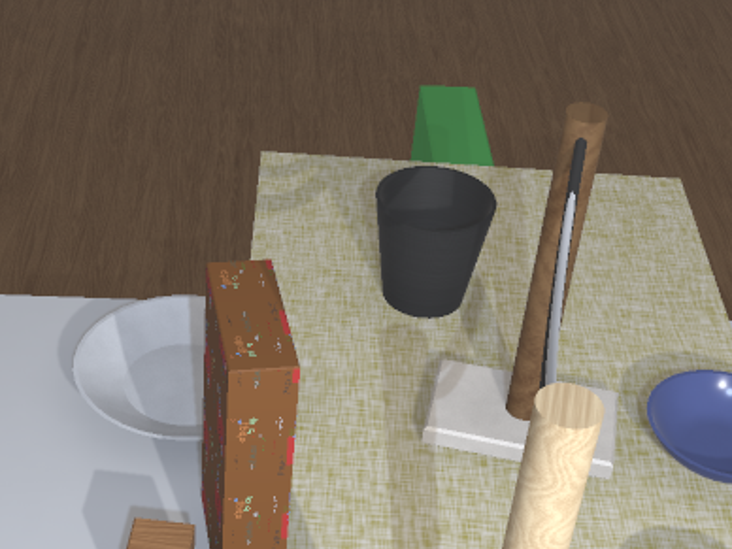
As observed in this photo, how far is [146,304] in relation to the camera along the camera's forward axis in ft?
3.13

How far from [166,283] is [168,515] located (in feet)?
5.48

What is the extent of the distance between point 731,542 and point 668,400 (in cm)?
11.3

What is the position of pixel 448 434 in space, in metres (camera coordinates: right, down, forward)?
(0.052, 0.103, 0.887)

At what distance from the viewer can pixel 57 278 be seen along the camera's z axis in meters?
2.46

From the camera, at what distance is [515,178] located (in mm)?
1169

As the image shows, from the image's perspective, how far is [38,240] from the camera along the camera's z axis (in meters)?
2.55

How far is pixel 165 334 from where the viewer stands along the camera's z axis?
0.95 metres

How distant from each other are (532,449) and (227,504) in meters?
0.31

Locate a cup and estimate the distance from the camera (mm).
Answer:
(429, 257), 961 mm

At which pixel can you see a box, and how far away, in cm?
[248,431], 69.0 cm

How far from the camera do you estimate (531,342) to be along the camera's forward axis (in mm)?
865

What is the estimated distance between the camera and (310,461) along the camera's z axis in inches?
34.39

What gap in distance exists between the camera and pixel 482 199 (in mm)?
998

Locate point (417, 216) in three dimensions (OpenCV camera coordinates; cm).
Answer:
(3.8, -4.3, 102.6)
